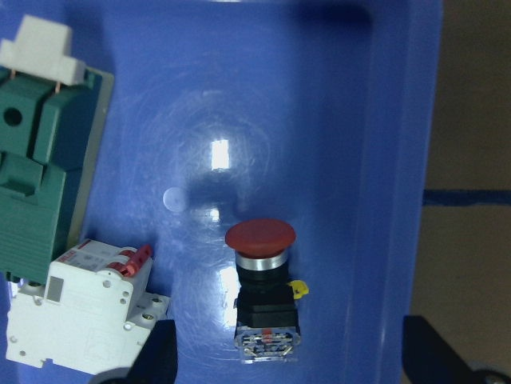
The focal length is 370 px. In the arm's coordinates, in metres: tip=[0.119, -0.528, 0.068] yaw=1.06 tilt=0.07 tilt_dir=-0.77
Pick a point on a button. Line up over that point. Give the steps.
Button: at (262, 288)
Where the gripper would land: (282, 284)
Gap right in the image ~ -0.011 m
Gap up in the image ~ -0.001 m
Image right, in the arm's axes = (cos(yaw), sin(yaw)) = (cos(1.06), sin(1.06)) = (0.489, 0.872)
Image up, in the arm's axes = (-sin(yaw), cos(yaw)) = (-0.872, 0.489)
Move = gap right * image right + gap up * image up = -0.011 * (0.489, 0.872) + (-0.001) * (-0.872, 0.489) = (-0.005, -0.010) m
New position = tip + move = (0.119, -0.528) + (-0.005, -0.010) = (0.114, -0.538) m
Distance to move = sqrt((-0.005)**2 + (-0.010)**2) = 0.011 m
Lined up already (within 0.02 m)? 0.011 < 0.02, so yes
